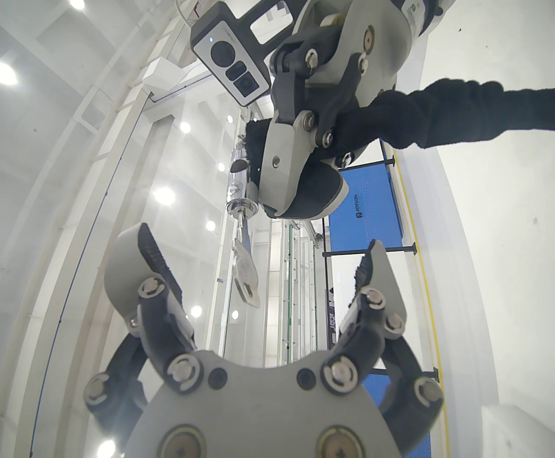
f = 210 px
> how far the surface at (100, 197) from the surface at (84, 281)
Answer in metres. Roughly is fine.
1.0
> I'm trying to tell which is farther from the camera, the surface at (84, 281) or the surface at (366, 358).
surface at (84, 281)
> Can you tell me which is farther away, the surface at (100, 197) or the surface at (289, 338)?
surface at (289, 338)
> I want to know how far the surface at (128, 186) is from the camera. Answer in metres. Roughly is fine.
3.2
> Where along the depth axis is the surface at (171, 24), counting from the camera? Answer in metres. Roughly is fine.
4.0
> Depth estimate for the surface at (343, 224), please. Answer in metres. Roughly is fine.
2.9
